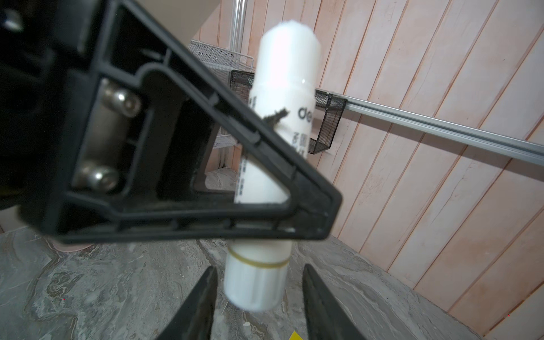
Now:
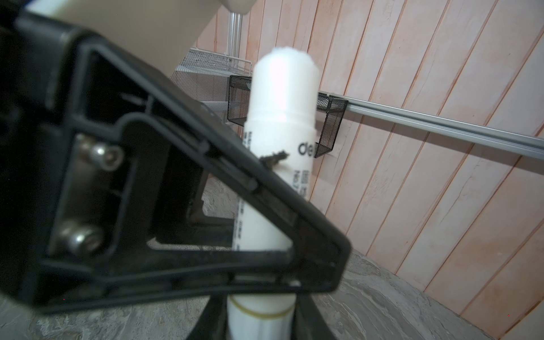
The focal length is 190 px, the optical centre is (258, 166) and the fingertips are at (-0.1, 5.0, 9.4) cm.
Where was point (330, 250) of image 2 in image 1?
[323, 200]
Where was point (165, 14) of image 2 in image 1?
out of view
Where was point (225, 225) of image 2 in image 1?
[227, 193]
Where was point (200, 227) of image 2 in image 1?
[203, 195]
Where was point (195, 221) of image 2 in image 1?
[199, 190]
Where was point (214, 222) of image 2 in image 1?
[216, 192]
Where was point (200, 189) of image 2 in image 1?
[204, 161]
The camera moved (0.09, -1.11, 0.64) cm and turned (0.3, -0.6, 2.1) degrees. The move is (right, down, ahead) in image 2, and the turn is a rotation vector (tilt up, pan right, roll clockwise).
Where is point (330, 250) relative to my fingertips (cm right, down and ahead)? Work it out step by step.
Same point in image 1: (323, 200)
Lens distortion: small
Corrected for the turn = (323, 200) rotated by (-0.3, 0.6, -2.1) degrees = (327, 199)
Shift in y = 199 − 250 = -51 px
Pixels from centre = 199 − 166 = 33 px
Depth = (focal length × move down − pixels from centre × move ahead) / shift = (190 × (-1.11) − 33 × 0.64) / (-51) = (-210.9 − 21.12) / (-51) = -232.02 / (-51) = 4.5 cm
Right of the camera = (x − centre x) × depth / focal length = (330 − 258) × 4.5 / 190 = 1.7 cm
Down from the camera = (y − centre y) × depth / focal length = (250 − 166) × 4.5 / 190 = 2.0 cm
From the fingertips = (right, down, depth) − fingertips = (1.7, 2.0, 4.5) − (-0.1, 5.0, 9.4) = (1.8, -3.0, -4.9) cm
Would the fingertips close on that exact spot? no
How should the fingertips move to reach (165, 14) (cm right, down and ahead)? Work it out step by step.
Same point in image 1: out of view, so can't triangulate
Depth ≈ 7.5 cm
Right of the camera ≈ -3.7 cm
Down from the camera ≈ -5.6 cm
From the fingertips = (right, down, depth) − fingertips = (-3.7, -5.6, 7.5) − (-0.1, 5.0, 9.4) = (-3.6, -10.6, -1.9) cm
Would the fingertips close on that exact spot? no
